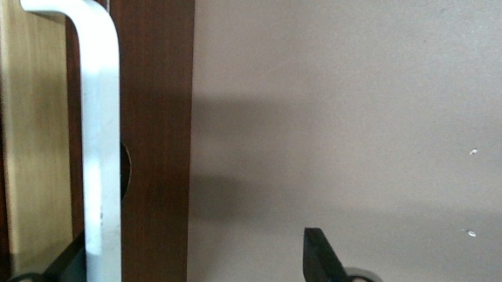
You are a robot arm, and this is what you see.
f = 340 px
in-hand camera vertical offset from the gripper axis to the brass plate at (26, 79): Up 80 mm
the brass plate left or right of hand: Left
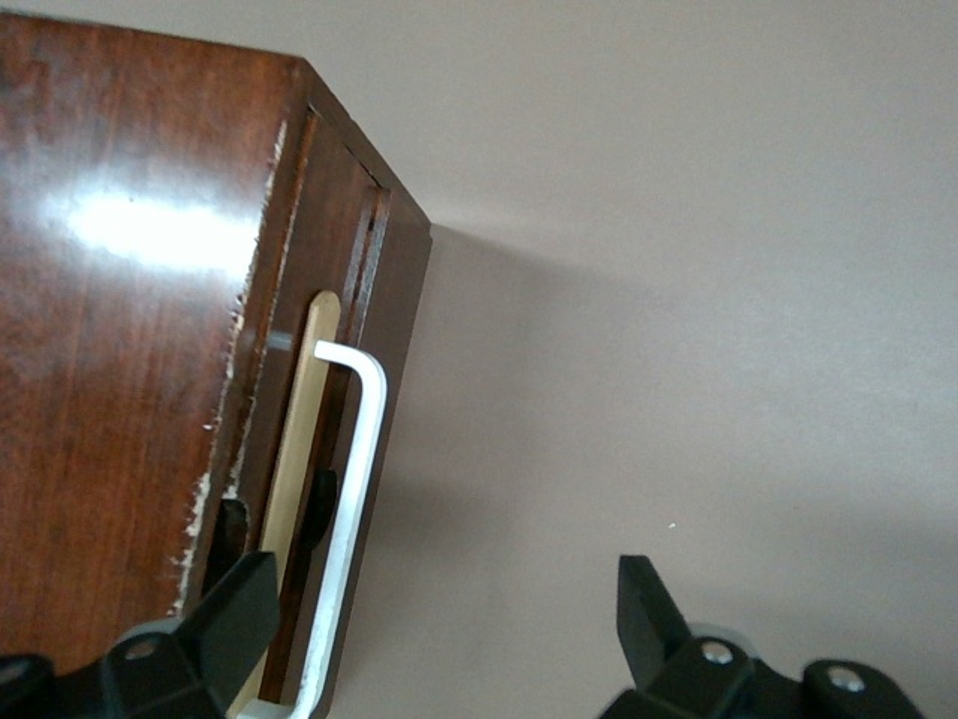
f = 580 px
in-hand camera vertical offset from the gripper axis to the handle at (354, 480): Up 9 mm
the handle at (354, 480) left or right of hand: Left
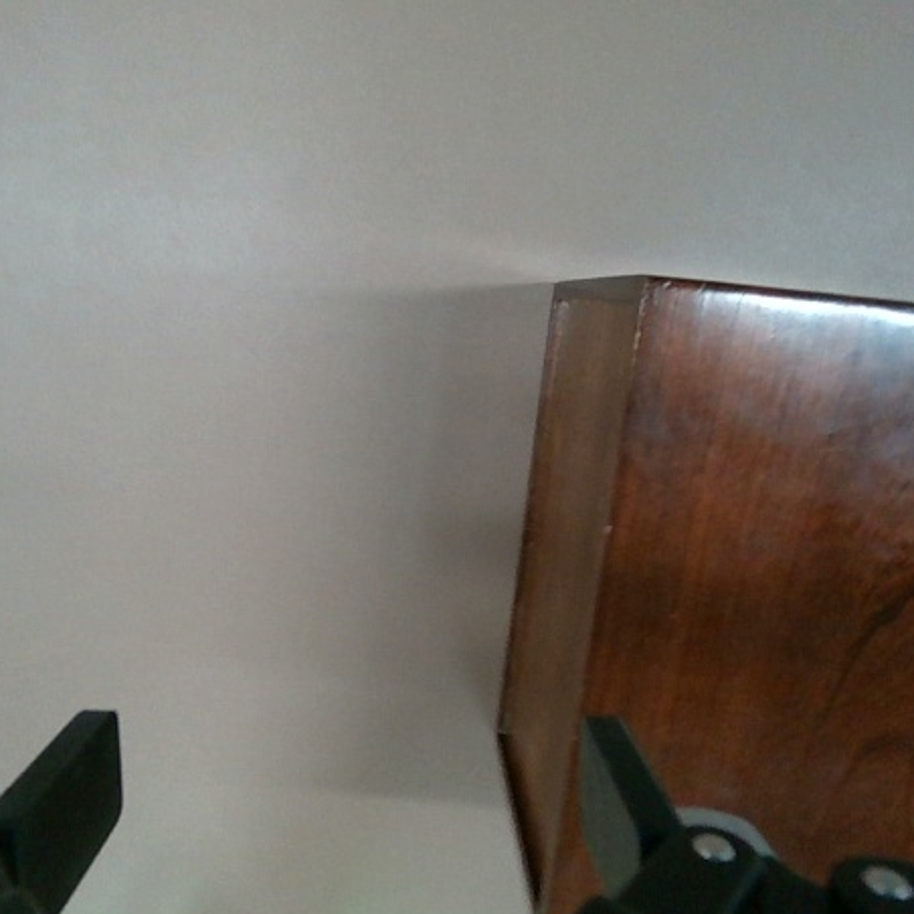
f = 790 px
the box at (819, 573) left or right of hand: Right
